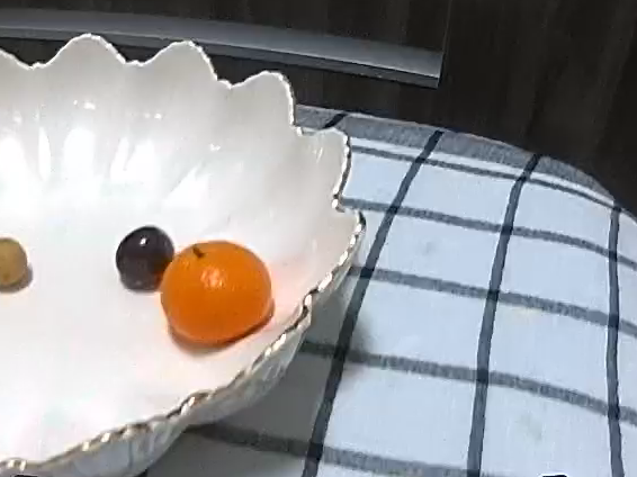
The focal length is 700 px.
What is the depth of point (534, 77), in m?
0.632
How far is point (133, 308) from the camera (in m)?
0.309
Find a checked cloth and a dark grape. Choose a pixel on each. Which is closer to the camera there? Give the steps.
Checked cloth: pixel (450, 415), depth ≈ 27.8 cm
Dark grape: pixel (145, 257), depth ≈ 30.7 cm
Depths: 27.8 < 30.7
Closer to the camera: checked cloth
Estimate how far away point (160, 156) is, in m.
0.369
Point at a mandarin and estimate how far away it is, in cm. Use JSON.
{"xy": [216, 290], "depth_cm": 27.4}
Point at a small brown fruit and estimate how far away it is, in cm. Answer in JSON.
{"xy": [6, 262], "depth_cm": 30.5}
